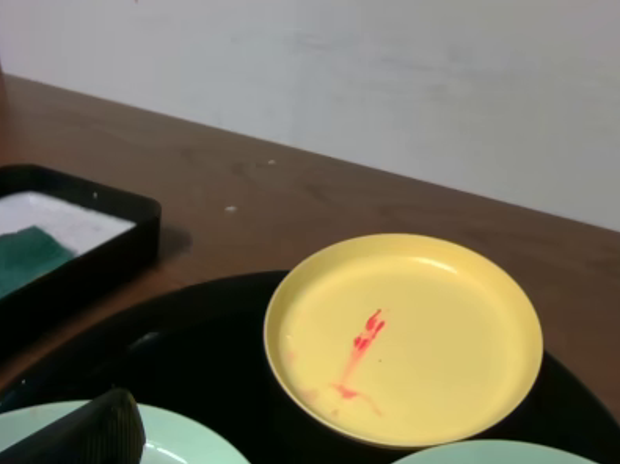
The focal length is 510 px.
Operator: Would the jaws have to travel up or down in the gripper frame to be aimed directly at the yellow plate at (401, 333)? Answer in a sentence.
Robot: For pointing at the yellow plate at (401, 333), the required vertical shift in the gripper's own frame is down.
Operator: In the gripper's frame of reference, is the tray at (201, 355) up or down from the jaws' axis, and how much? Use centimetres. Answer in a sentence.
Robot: The TCP, moving up or down in the end effector's frame to center on the tray at (201, 355), needs to go 14 cm down.
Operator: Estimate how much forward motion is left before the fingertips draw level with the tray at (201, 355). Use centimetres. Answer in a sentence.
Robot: Moving straight along its axis, the tool tip reaches the level of the tray at (201, 355) after 20 cm.
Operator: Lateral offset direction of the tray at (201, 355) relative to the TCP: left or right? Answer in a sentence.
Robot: To line up with the tray at (201, 355), the gripper must shift left.
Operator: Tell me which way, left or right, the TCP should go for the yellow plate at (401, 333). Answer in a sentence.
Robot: Measured against the claw, the yellow plate at (401, 333) lies right.
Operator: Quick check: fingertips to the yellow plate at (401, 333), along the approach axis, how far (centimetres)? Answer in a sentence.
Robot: Along the gripper's pointing direction, the yellow plate at (401, 333) lies ahead of the fingertips by 22 cm.
